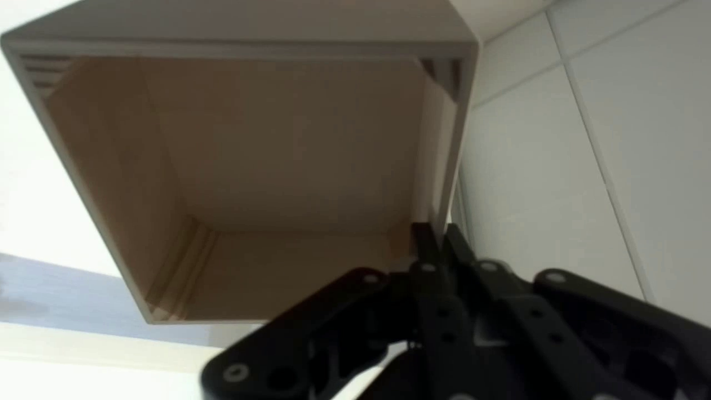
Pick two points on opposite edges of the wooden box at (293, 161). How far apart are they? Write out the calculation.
Physical size ≈ 13.1 cm
Opposite edges: (62, 161), (457, 161)
Size in the image = 457 - 62 = 395 px
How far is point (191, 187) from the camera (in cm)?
22.0
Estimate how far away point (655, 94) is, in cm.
138.3
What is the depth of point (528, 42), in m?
1.737
